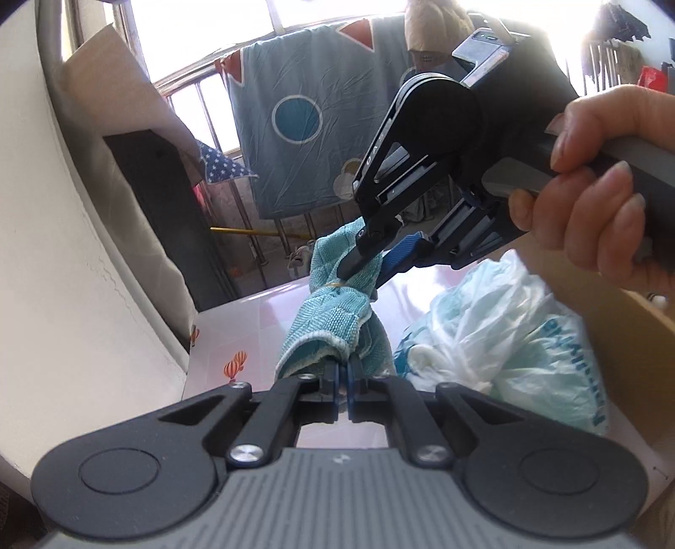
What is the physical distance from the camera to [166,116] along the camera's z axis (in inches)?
16.08

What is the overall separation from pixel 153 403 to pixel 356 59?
139.8 centimetres

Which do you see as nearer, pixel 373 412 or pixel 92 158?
pixel 373 412

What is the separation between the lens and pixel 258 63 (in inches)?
41.73

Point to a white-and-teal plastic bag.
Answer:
(506, 334)

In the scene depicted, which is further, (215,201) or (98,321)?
(215,201)

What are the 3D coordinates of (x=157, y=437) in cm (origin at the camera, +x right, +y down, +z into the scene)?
(-4.3, 3.5, 5.9)

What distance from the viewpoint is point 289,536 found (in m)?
0.04

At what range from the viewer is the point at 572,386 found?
0.18 m

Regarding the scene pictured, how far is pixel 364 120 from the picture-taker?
125.6 cm

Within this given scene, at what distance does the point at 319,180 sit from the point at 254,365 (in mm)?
1119

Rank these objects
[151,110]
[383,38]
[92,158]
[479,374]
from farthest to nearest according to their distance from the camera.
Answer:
[383,38] → [151,110] → [92,158] → [479,374]

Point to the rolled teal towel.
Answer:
(333, 313)

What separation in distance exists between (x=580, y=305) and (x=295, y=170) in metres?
1.29

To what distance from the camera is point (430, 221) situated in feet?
5.06

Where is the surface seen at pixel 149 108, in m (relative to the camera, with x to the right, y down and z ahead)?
(-0.307, -0.283, 0.372)

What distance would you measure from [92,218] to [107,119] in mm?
176

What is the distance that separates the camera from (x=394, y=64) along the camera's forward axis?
1120 mm

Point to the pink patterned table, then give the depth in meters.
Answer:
(253, 334), 0.483 meters

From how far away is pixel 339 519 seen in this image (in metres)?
0.04
